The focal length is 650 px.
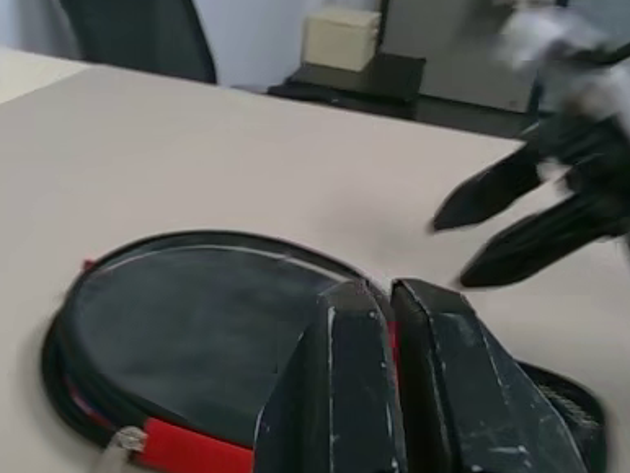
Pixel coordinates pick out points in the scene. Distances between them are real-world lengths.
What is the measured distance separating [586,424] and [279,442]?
0.272 meters

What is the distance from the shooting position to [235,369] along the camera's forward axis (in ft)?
1.007

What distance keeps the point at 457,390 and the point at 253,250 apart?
0.347m

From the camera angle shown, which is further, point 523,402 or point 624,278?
point 624,278

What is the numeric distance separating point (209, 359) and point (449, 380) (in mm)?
255

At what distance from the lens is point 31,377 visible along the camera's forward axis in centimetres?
31.8

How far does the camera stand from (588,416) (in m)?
0.304

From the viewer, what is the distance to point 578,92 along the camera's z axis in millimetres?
289

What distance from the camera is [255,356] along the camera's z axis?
12.51 inches

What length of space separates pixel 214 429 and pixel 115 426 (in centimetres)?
4.5

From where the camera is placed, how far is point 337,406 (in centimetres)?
6.5

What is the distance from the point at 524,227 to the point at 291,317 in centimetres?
13.3

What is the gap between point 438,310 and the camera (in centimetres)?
8.1

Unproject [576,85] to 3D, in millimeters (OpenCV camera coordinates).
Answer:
(119, -68, 289)

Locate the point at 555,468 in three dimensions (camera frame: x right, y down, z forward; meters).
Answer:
(0.025, 0.024, 0.064)

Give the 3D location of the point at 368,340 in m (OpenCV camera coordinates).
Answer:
(0.006, 0.012, 0.074)

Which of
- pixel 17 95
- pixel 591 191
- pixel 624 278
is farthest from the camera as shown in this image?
pixel 17 95

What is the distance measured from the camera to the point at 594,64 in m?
0.288

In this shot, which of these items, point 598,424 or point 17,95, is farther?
point 17,95

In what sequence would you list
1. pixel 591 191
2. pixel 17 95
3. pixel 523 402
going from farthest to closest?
pixel 17 95 > pixel 591 191 > pixel 523 402

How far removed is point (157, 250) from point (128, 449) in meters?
0.158

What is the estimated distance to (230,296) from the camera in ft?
1.196

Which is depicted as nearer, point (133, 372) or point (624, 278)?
point (133, 372)
